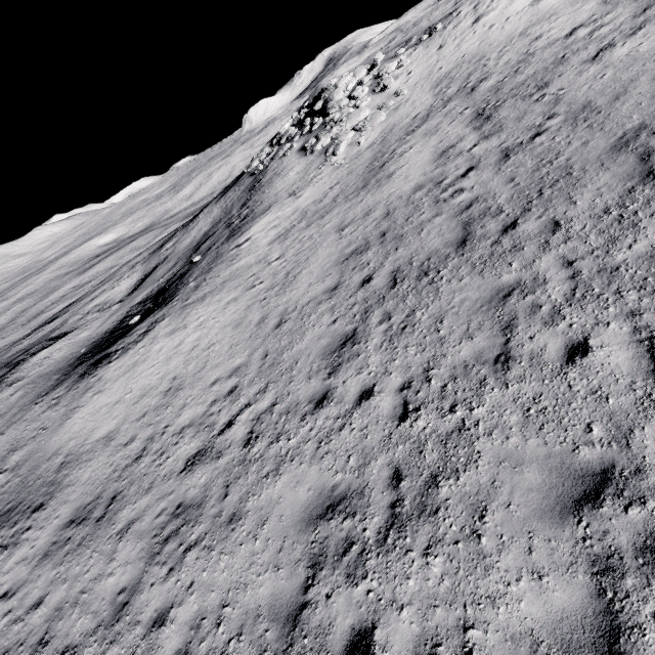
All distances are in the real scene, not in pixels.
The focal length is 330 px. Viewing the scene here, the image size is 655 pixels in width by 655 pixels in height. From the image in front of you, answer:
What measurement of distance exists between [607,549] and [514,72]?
1732 cm

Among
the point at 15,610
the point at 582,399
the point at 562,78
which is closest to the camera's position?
the point at 582,399

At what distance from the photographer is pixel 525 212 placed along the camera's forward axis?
344 inches

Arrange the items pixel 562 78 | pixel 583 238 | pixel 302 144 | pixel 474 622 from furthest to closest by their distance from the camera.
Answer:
pixel 302 144
pixel 562 78
pixel 583 238
pixel 474 622

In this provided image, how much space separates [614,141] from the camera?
8.71 meters

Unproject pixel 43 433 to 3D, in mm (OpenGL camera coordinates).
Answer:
(-11849, -4419, -13664)

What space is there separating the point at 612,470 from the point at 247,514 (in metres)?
6.46

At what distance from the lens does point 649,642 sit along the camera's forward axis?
3535 millimetres

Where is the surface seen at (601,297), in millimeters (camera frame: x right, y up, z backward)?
(5254, 579, -6285)

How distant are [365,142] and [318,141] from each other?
4158mm

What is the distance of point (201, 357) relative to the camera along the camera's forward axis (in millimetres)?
12180

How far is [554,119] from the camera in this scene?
422 inches

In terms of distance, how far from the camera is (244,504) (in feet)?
23.4

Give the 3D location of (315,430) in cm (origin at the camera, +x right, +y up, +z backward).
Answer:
(-27, -238, -758)

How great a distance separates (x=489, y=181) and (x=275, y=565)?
38.3 ft

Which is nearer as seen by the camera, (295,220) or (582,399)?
(582,399)

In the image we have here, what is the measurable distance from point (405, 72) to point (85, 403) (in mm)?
24438

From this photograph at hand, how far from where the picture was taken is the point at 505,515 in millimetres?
4840

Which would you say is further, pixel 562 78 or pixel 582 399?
pixel 562 78

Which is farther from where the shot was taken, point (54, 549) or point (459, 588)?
point (54, 549)

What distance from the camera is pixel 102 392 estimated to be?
1367 centimetres

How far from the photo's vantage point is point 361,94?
20750 millimetres

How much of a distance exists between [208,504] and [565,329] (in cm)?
848
